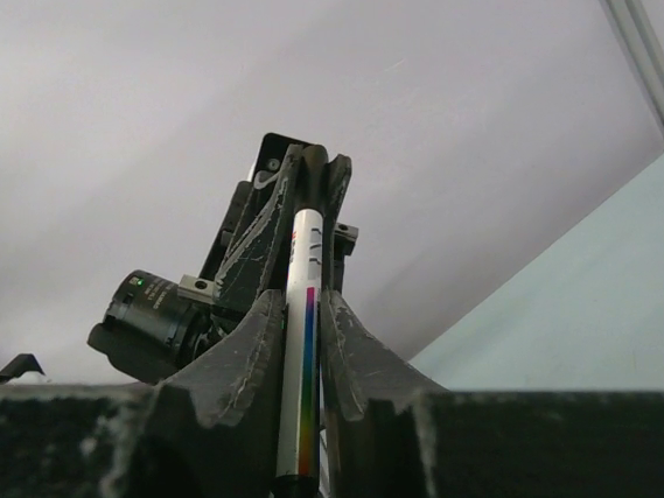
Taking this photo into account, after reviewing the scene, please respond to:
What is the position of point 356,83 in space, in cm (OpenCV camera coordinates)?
(3.2, -22.5, 68.2)

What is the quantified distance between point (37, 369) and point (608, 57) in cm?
86.2

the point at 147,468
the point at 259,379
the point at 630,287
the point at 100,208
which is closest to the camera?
the point at 147,468

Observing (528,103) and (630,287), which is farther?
(528,103)

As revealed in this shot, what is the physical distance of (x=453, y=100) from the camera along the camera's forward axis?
0.723 m

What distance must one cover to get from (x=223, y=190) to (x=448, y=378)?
37.9cm

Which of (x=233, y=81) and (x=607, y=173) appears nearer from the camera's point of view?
(x=233, y=81)

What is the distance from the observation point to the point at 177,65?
24.40 inches

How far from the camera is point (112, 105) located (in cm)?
61.0

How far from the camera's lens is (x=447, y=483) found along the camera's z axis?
3.2cm

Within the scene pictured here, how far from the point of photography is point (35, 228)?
61.6 cm

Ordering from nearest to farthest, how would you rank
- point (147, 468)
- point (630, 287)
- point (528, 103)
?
1. point (147, 468)
2. point (630, 287)
3. point (528, 103)

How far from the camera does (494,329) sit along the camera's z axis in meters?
0.666

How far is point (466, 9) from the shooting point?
700mm

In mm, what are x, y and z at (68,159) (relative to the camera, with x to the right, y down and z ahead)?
(-332, -113, 609)

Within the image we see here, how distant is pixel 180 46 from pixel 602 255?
1.958 feet

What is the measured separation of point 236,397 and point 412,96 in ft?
2.250

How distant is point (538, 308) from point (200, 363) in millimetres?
629

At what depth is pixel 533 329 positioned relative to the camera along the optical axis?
0.622 meters

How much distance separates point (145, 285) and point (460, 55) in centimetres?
57.7

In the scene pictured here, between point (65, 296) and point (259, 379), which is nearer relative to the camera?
point (259, 379)

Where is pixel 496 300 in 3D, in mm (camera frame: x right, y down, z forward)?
(228, 71, 712)

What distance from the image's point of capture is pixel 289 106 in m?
0.666
